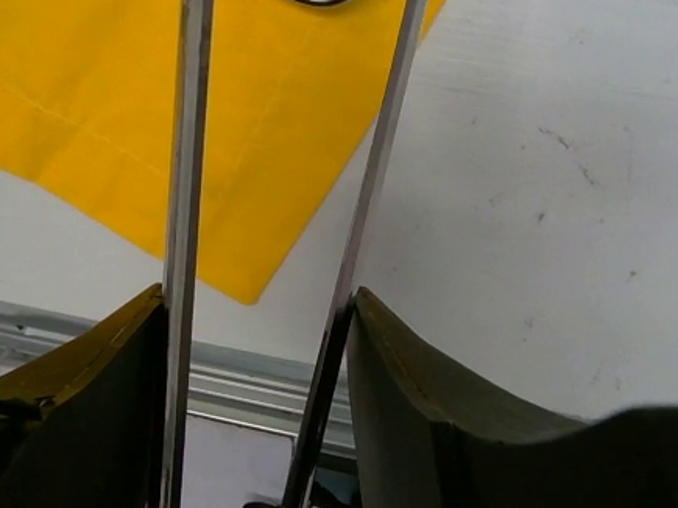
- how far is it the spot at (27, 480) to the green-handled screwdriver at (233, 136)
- green-handled screwdriver not visible
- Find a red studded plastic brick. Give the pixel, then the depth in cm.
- no red studded plastic brick visible
